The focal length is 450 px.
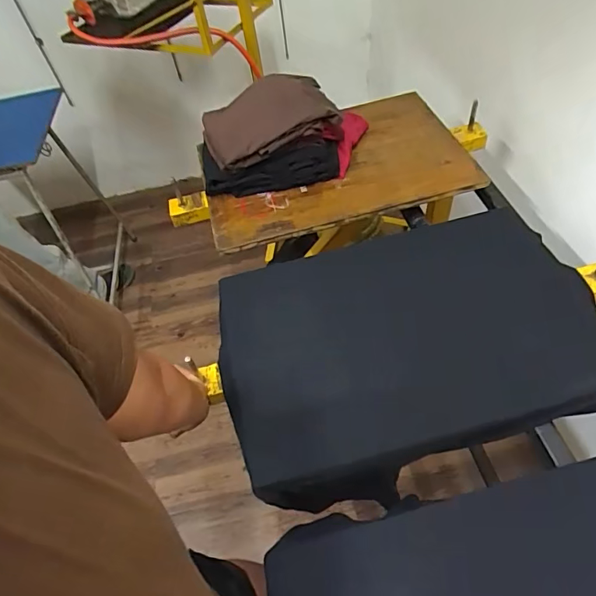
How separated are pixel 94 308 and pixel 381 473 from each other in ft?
1.667

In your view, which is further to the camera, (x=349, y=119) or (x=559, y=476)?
(x=349, y=119)

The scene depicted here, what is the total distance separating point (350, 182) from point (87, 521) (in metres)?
0.908

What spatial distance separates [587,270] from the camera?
2.742 feet

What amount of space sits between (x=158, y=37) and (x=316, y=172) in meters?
0.666

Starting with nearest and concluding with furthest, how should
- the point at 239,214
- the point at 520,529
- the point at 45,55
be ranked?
the point at 520,529, the point at 239,214, the point at 45,55

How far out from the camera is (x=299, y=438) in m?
0.712

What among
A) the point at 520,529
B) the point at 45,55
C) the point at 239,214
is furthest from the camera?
the point at 45,55

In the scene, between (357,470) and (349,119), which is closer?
(357,470)

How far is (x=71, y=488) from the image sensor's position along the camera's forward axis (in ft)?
0.806

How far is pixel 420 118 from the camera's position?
1.186m

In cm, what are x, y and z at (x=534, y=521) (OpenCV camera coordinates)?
(31.5, 29.8, 60.6)

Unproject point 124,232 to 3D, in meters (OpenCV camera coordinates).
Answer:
(-0.826, -0.310, 2.167)

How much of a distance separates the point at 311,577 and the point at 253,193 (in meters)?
0.741

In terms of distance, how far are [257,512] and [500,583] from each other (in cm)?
95.4

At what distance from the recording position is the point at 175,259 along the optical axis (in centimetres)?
215.5

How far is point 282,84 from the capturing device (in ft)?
3.320

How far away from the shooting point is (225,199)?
3.365ft

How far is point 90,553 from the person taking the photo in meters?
0.241

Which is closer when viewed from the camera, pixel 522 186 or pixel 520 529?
pixel 520 529

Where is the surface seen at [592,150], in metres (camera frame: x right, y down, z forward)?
(0.669, -0.334, 1.033)

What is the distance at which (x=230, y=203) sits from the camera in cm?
102.8

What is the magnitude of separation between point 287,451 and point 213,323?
122.3 cm
